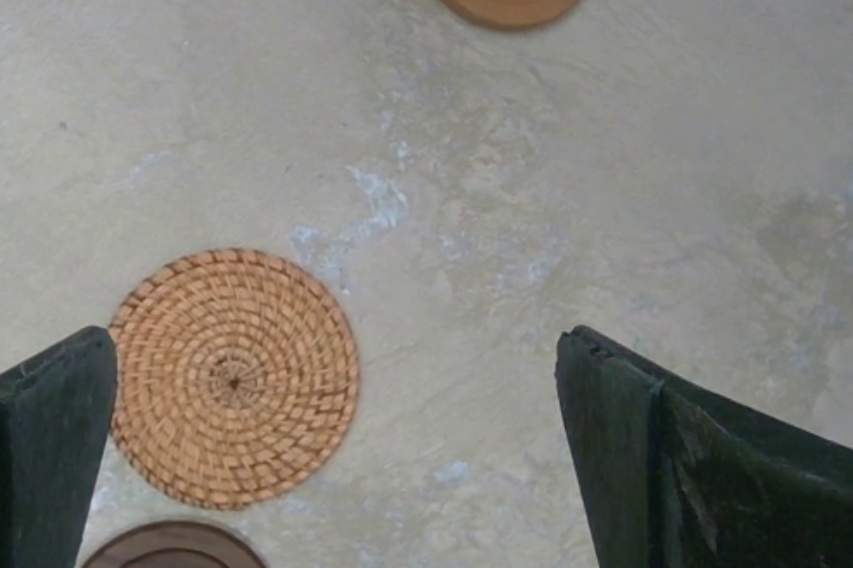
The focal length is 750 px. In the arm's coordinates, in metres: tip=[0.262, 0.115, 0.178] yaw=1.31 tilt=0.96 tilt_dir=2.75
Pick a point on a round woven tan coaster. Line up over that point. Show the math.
Round woven tan coaster: pixel (230, 328)
Spot straight below the gripper: (269, 321)
Gap right in the picture ≈ -0.017 m
Gap up in the picture ≈ -0.002 m
Picture right, in the arm's axes = (cos(yaw), sin(yaw)) = (cos(1.31), sin(1.31)) = (0.258, 0.966)
Picture up, in the arm's axes = (-sin(yaw), cos(yaw)) = (-0.966, 0.258)
Move = gap right * picture right + gap up * picture up = -0.017 * (0.258, 0.966) + (-0.002) * (-0.966, 0.258) = (-0.002, -0.017) m
Target = tip + move = (0.262, 0.115) + (-0.002, -0.017) = (0.260, 0.098) m
Distance to move = sqrt((-0.002)^2 + (-0.017)^2) = 0.017 m
Lined up before moving (within 0.02 m)? 0.017 < 0.02, so yes
